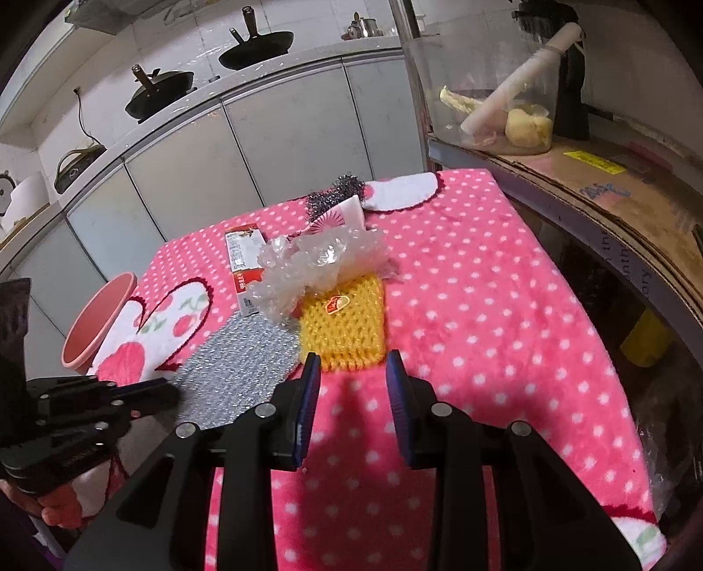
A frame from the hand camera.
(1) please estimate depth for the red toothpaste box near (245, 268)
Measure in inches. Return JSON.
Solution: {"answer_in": 8.7}
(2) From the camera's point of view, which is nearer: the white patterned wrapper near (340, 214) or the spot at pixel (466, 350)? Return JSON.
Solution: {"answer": "spot at pixel (466, 350)"}
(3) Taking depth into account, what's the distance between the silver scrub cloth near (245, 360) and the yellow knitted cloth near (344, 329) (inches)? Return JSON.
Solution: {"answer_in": 3.0}
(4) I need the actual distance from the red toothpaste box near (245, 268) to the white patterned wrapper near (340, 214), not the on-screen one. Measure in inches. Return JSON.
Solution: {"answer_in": 3.7}
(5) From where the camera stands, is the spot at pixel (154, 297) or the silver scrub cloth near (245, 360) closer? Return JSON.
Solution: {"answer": "silver scrub cloth near (245, 360)"}
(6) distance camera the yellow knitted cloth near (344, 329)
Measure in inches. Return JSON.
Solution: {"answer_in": 6.5}
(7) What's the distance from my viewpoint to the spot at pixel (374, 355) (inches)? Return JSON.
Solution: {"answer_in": 6.0}
